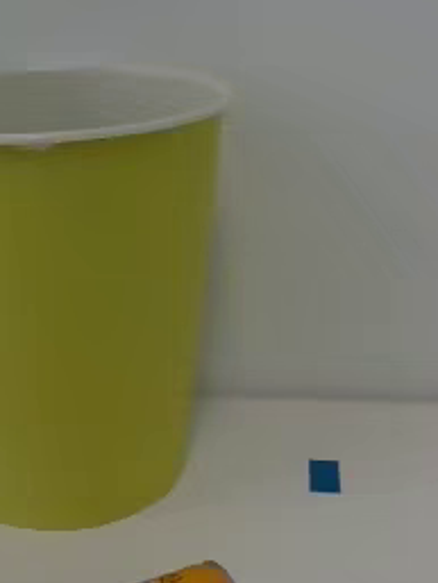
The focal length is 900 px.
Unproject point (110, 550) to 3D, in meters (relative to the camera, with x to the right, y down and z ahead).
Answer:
(-0.061, 0.145, 0.484)

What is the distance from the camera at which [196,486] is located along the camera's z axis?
54.8 centimetres

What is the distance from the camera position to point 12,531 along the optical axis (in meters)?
0.50

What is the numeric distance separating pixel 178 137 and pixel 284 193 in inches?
7.48

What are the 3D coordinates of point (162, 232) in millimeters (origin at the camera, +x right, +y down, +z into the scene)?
(-29, -28, 452)

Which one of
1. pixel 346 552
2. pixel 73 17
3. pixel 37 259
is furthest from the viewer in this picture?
pixel 73 17

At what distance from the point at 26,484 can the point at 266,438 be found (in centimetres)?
18.5

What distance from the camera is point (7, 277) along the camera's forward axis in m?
0.43

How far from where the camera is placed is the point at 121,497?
1.666 ft

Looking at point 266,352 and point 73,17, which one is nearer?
point 73,17

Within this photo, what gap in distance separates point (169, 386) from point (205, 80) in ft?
0.57

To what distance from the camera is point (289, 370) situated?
0.66 m

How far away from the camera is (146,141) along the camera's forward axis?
0.42 metres

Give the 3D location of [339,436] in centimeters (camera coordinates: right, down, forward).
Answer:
(8.1, 9.9, 60.9)

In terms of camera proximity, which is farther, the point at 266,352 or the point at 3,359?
the point at 266,352

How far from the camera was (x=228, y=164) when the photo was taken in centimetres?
60.5

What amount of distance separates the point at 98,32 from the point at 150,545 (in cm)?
31.4

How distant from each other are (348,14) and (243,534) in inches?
12.36

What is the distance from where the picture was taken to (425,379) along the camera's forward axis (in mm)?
660

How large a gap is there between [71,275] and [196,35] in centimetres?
21.1

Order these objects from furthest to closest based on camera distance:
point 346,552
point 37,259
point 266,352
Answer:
point 266,352, point 346,552, point 37,259

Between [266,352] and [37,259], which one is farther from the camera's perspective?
[266,352]

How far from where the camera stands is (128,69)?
571mm
